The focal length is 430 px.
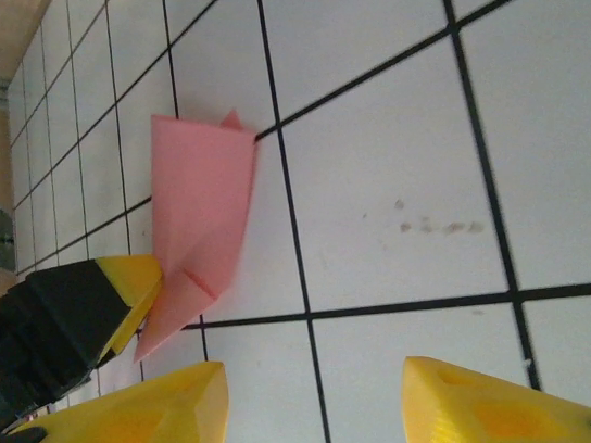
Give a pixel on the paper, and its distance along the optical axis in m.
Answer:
[204,199], 0.278 m

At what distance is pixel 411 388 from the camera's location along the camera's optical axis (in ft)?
0.27

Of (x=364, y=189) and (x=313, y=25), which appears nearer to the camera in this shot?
(x=364, y=189)

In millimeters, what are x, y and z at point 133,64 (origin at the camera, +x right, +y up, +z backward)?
(-135, 131, -358)

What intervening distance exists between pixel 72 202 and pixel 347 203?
381 millimetres

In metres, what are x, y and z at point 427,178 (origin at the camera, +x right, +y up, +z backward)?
(0.052, 0.017, -0.167)

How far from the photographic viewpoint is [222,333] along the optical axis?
266mm

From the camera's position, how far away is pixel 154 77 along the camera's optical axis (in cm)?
33.0

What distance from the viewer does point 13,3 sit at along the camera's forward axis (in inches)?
22.25

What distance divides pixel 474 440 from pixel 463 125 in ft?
0.41

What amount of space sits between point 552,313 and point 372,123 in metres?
0.10

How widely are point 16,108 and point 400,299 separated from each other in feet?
2.28

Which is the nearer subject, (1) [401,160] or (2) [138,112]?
(1) [401,160]

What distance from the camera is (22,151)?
2.057ft

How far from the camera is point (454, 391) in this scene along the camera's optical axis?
72 millimetres

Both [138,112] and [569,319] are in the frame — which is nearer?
[569,319]

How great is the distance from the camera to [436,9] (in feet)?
0.54

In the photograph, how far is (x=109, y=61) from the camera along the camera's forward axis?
1.293ft
